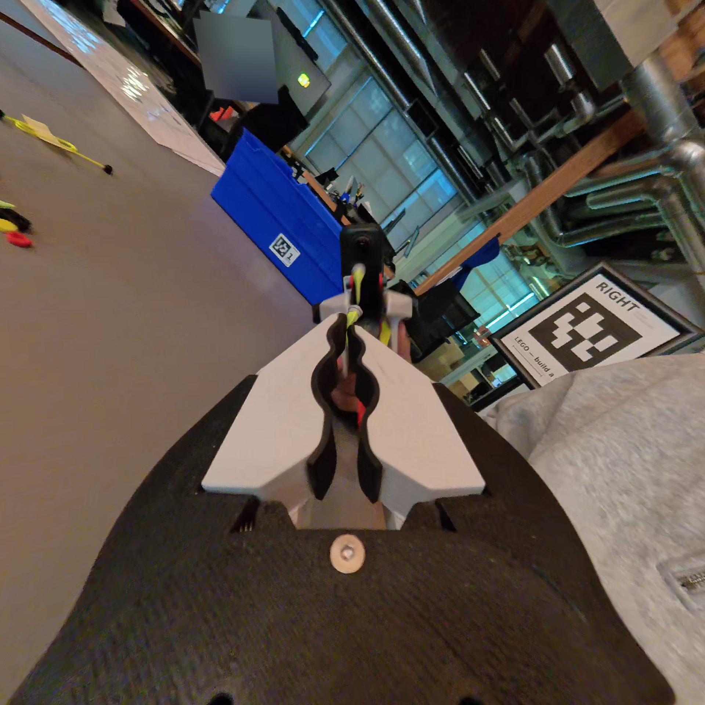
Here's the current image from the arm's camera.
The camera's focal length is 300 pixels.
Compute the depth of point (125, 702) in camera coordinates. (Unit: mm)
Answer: ~36 mm
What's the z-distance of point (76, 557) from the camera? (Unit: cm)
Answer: ~10.2 cm
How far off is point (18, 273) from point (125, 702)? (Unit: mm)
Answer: ~198 mm
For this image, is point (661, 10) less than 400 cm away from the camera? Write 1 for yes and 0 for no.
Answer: 1
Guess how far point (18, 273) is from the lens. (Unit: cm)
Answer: ~14.9 cm
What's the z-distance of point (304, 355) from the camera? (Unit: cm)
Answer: ~10.6 cm
